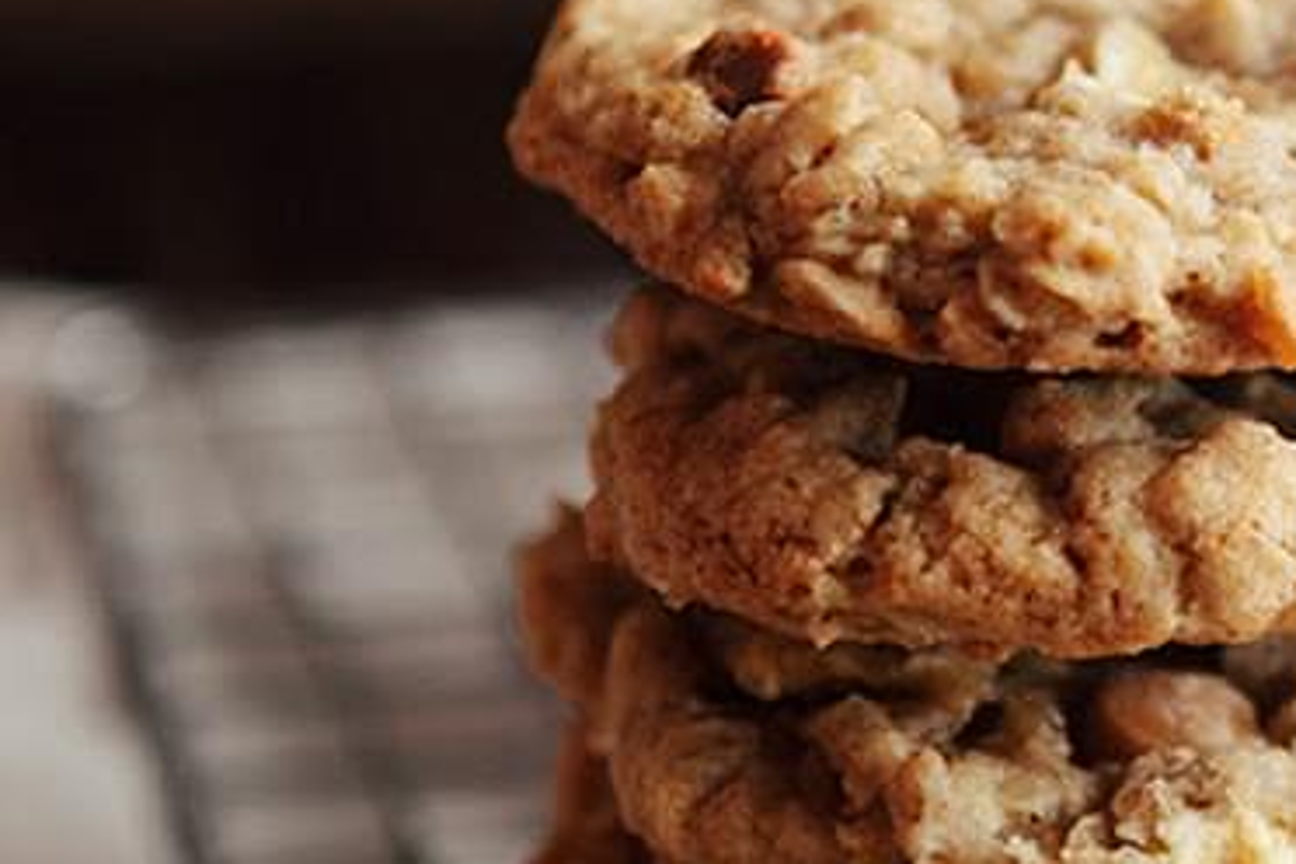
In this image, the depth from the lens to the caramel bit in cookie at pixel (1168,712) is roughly 34.3 cm.
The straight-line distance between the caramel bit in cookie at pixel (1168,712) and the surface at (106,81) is 30.7 cm.
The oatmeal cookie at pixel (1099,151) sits 33.9 cm from the camera.
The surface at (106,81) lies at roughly 62.1 cm from the camera.
